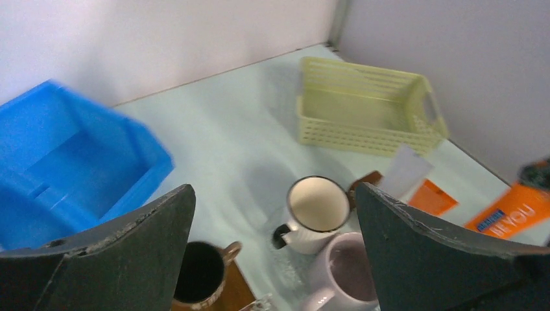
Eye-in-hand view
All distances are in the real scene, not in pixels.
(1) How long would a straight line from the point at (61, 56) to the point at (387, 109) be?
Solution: ~689 mm
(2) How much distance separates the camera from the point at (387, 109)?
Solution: ~687 mm
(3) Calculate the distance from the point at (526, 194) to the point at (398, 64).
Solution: ~590 mm
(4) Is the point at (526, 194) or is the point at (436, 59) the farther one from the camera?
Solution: the point at (436, 59)
